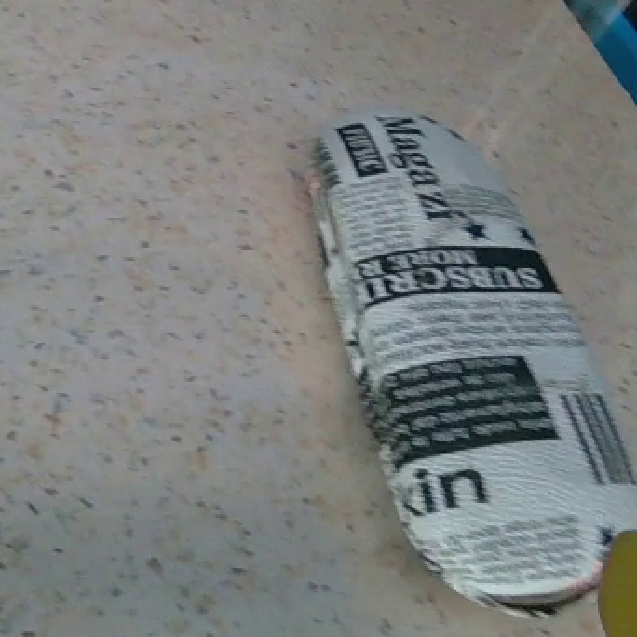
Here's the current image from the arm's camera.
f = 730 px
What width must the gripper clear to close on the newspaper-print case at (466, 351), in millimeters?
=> roughly 62 mm
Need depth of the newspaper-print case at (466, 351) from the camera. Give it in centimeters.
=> roughly 18.3 cm
